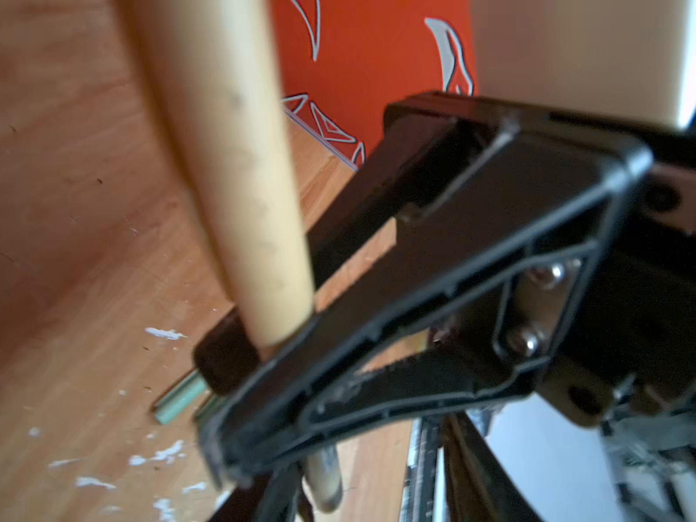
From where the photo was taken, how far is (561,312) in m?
0.06

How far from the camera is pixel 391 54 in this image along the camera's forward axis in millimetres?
472

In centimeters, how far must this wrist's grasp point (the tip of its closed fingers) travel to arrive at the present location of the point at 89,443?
24.7

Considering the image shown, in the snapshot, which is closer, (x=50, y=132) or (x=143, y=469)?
(x=143, y=469)

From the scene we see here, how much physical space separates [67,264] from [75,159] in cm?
10.7

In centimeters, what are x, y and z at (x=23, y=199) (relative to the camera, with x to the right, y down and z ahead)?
(-27.8, -5.0, 27.3)

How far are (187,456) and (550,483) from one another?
0.53 m

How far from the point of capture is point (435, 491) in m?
0.35

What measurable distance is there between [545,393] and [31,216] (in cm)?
38.4

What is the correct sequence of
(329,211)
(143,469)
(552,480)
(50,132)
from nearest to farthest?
1. (329,211)
2. (143,469)
3. (50,132)
4. (552,480)

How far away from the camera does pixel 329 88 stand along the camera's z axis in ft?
1.77

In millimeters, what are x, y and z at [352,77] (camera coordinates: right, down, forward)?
(10, -307, 515)

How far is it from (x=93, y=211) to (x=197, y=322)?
5.42 inches

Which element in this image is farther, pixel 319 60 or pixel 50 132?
pixel 319 60

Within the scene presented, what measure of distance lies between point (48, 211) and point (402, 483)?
0.43 metres

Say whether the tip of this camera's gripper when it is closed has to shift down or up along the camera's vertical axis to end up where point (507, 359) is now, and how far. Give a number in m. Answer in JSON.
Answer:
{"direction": "up", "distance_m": 0.024}

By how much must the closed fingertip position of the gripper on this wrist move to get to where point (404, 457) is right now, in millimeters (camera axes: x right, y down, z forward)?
(61, 167, 252)

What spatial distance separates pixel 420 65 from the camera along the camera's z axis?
0.47 metres

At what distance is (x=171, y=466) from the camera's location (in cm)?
24.7

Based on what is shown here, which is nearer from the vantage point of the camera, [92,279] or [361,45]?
[92,279]

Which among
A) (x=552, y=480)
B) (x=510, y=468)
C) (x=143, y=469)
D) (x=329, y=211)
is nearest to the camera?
(x=329, y=211)

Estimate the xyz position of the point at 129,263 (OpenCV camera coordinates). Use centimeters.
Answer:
(-20.4, 0.1, 29.3)

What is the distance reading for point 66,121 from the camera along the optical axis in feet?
1.05

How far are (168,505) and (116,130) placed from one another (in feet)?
1.14

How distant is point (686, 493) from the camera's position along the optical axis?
61.5 centimetres

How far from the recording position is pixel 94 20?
0.39 metres

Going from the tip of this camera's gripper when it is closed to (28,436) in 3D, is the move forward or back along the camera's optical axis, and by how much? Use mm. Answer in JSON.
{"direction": "forward", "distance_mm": 124}
